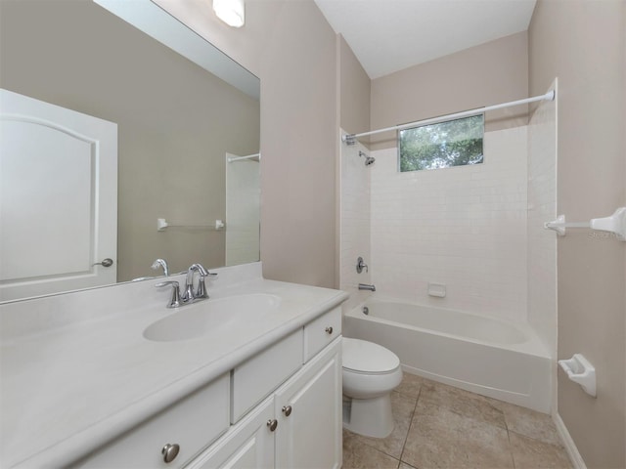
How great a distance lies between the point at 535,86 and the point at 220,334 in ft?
8.79

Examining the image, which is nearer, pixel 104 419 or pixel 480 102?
pixel 104 419

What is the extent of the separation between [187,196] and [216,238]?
9.1 inches

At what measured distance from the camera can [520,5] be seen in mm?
1850

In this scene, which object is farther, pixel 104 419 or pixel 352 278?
pixel 352 278

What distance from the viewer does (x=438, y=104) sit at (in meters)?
2.43

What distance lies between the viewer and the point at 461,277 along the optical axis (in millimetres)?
2348

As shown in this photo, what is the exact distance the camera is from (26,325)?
2.15 feet

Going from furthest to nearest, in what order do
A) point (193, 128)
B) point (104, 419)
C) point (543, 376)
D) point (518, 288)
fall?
point (518, 288)
point (543, 376)
point (193, 128)
point (104, 419)

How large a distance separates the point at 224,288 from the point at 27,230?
675 millimetres

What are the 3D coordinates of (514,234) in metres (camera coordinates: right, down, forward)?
(1.70, 0.00, 2.14)

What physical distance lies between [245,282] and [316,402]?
2.09ft

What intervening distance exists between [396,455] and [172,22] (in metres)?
2.22

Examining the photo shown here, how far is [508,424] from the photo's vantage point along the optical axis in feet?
4.83

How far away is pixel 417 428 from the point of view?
57.1 inches

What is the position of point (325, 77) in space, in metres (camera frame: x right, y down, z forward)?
(0.10, -1.22, 1.97)

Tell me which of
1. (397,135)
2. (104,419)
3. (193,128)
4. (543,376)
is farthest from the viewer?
(397,135)

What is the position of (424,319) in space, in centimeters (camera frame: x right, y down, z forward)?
(107, 83, 245)

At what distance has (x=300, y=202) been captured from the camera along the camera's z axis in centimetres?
170

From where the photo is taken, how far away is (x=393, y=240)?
8.71 feet

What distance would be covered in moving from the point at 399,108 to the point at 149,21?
2298mm

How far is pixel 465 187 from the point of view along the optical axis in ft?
7.68

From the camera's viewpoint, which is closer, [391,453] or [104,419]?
[104,419]
